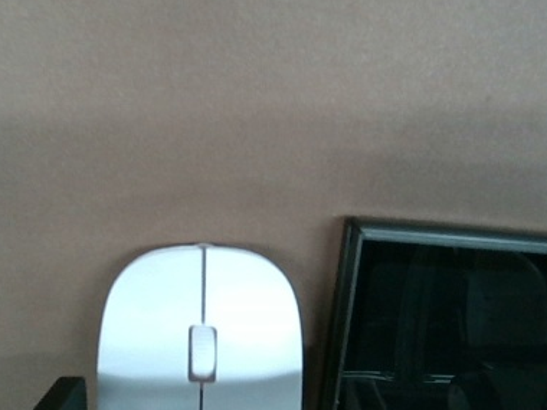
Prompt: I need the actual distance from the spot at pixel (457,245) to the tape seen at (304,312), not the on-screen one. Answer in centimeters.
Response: no tape visible

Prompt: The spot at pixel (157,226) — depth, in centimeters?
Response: 15.9

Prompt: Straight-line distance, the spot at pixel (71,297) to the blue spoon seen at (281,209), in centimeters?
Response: no blue spoon in this image

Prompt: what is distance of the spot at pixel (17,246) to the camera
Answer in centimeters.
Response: 15.4

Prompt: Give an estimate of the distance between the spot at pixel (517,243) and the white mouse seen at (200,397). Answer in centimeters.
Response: 10.0

